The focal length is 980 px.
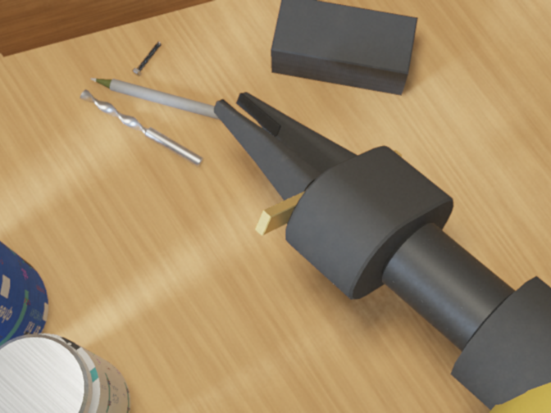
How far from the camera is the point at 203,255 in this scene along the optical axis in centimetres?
64.1

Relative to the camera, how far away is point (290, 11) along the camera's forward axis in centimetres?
64.0

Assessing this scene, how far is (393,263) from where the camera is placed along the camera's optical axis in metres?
0.511

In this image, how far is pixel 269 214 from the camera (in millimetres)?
503

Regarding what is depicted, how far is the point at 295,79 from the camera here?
2.203 ft

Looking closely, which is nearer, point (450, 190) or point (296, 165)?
point (296, 165)

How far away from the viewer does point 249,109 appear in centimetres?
58.3

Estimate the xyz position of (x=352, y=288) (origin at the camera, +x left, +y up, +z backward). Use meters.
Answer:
(-0.039, -0.042, -0.507)

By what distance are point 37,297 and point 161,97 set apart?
0.519 feet

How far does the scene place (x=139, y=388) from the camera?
2.034ft

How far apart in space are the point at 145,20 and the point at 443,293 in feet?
1.012

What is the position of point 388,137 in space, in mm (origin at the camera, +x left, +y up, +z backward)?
(-76, 46, -660)

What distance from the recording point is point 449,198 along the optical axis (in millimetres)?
532

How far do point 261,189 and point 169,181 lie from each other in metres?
0.061

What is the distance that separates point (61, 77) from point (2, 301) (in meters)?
0.199

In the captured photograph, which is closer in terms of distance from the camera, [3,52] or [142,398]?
[142,398]
